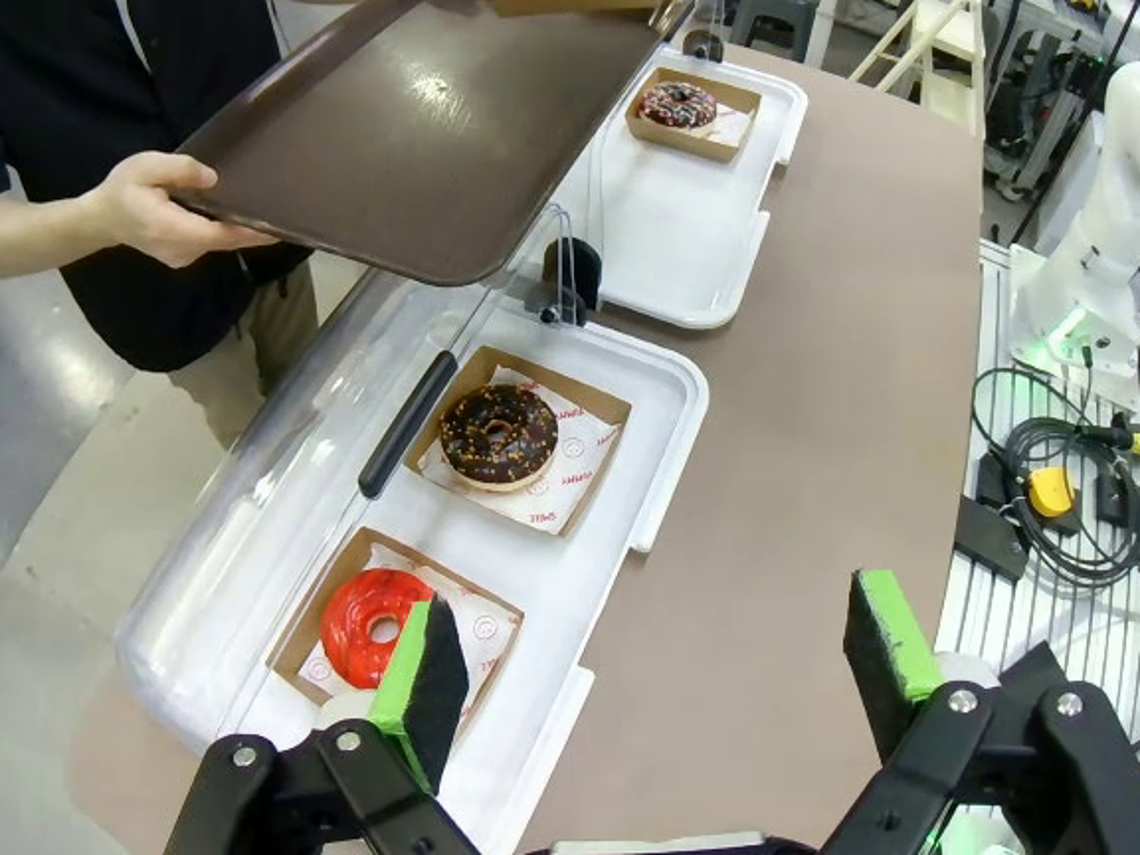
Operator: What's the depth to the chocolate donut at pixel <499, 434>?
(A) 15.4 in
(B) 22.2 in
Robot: (B) 22.2 in
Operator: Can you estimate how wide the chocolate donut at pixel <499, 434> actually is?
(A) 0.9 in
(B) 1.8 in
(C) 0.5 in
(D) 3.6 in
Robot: (D) 3.6 in
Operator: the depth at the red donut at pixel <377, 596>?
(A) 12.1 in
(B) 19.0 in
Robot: (B) 19.0 in
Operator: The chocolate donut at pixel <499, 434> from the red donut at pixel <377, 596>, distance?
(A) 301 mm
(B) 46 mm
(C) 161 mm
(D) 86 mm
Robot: (C) 161 mm
